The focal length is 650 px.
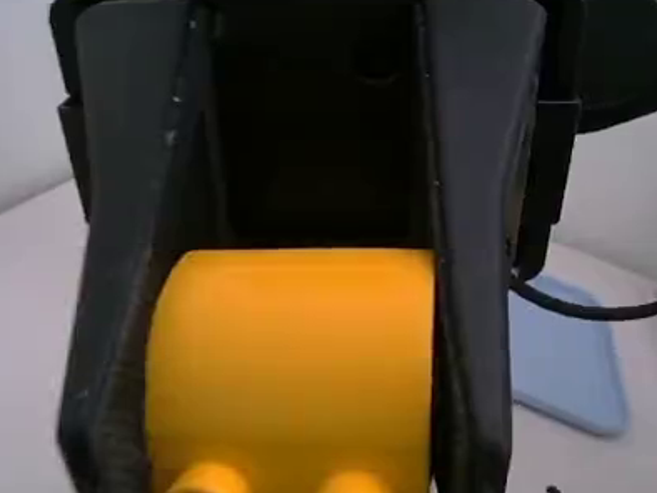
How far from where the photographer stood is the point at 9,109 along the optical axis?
1.898ft

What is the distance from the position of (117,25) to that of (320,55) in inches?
1.33

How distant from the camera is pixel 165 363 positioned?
68mm

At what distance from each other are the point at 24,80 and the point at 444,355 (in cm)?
61.2

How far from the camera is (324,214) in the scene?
0.436 ft

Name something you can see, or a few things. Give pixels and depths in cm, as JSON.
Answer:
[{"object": "smooth yellow block", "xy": [292, 370], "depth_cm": 6.5}]

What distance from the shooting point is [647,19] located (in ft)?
0.59

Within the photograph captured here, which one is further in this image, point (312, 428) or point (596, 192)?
point (596, 192)

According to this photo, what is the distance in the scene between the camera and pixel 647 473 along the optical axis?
514 millimetres

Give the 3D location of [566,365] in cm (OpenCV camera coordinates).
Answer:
(23.0, 11.6, 61.6)

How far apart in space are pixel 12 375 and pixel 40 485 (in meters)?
0.09

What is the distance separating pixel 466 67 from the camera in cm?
9.3

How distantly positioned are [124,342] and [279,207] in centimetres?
7.0

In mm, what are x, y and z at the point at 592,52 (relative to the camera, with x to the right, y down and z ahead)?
(72, -53, 180)

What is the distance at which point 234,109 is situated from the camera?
0.401 feet

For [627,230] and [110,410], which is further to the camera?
[627,230]

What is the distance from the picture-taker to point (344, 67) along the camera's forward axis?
0.12 meters
